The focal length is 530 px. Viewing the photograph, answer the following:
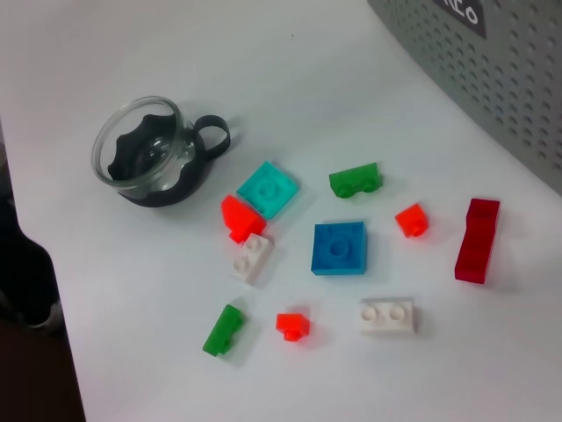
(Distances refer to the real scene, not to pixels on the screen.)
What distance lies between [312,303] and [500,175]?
5.38 inches

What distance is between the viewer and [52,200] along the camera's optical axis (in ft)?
1.522

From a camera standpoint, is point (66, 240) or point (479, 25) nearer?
point (479, 25)

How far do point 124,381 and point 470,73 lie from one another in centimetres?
28.7

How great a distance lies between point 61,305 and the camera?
0.407 metres

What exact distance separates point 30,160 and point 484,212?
1.327 feet

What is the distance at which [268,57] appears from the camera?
43.9 cm

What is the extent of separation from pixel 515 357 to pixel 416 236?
8.5 centimetres

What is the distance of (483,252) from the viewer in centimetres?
29.3

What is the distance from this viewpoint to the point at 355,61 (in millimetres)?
401

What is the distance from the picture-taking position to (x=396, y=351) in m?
0.298

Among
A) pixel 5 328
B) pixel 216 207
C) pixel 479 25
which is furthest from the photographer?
pixel 5 328

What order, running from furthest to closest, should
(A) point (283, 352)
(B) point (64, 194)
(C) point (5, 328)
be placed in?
(C) point (5, 328), (B) point (64, 194), (A) point (283, 352)

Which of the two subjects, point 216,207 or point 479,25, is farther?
point 216,207

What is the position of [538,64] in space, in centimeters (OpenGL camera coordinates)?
(10.7, 6.3, -22.7)

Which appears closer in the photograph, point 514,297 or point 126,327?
point 514,297

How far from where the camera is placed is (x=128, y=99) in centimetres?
48.4

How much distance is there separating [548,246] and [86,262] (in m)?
0.323

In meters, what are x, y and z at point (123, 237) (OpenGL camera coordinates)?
(-0.126, -0.018, -0.413)

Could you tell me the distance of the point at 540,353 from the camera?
0.889ft

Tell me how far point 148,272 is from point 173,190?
6.2 centimetres

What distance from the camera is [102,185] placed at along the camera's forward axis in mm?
448

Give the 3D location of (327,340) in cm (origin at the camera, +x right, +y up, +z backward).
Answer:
(2.4, -7.5, -31.6)
